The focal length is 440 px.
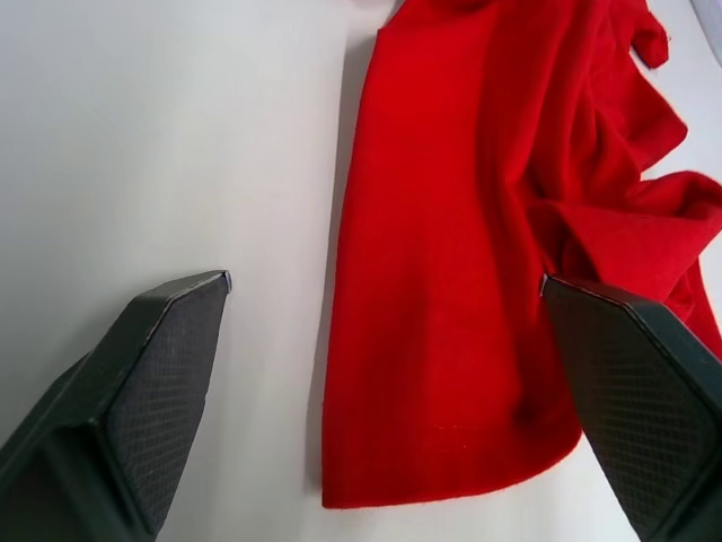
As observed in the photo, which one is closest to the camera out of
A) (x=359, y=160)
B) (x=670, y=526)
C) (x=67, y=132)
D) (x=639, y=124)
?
(x=670, y=526)

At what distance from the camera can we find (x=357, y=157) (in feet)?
0.42

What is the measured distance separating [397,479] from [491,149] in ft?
0.36

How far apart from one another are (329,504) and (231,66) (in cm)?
11.0

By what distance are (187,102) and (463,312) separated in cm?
9.0

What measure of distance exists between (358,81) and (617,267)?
0.336 ft

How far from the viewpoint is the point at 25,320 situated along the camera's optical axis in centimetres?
8.0

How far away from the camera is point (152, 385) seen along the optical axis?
0.06 m

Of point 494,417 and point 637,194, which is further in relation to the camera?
point 637,194

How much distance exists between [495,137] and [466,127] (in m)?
0.01

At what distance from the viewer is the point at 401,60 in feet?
0.49

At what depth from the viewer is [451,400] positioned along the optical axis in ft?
0.36

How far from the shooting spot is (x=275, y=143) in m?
0.12

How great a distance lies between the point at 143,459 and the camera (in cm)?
6.2

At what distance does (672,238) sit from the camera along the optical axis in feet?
0.48

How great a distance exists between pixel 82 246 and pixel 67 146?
0.83 inches

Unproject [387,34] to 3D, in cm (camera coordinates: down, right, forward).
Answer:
(-8.0, 0.9, 15.0)

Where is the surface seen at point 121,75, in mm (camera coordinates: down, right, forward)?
(-45, -56, 102)

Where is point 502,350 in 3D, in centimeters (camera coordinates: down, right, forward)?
(2.4, 4.0, 12.6)

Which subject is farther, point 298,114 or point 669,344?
point 298,114

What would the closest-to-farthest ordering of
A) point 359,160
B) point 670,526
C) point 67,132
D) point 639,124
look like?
1. point 670,526
2. point 67,132
3. point 359,160
4. point 639,124

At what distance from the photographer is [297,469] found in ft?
0.31

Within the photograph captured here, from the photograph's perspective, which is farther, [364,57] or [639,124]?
[639,124]
